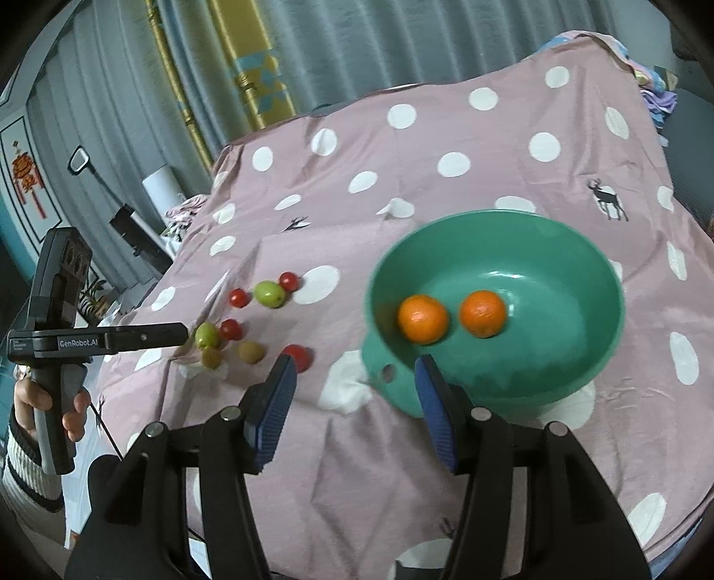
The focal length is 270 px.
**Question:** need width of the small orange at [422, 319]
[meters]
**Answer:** roughly 0.046 m

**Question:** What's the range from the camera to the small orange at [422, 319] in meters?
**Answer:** roughly 0.228 m

